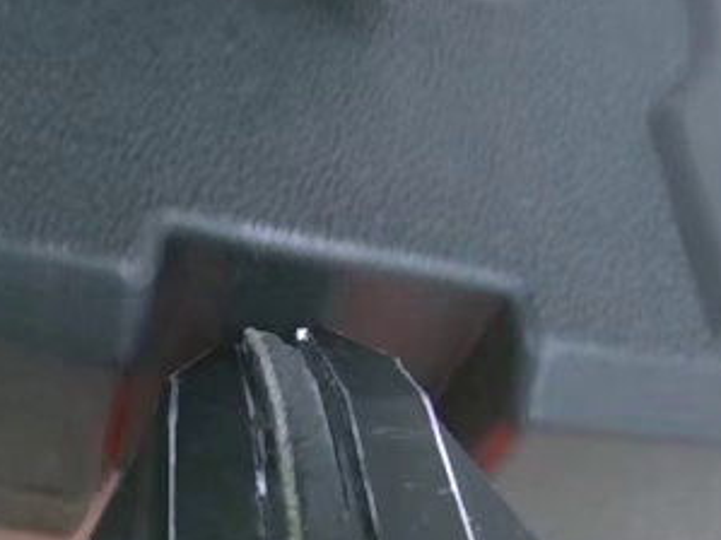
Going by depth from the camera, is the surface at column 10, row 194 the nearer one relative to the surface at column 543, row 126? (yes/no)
Yes
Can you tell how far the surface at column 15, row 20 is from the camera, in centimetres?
Roughly 9.2 cm
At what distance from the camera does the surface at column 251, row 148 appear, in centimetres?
Roughly 9.0 cm
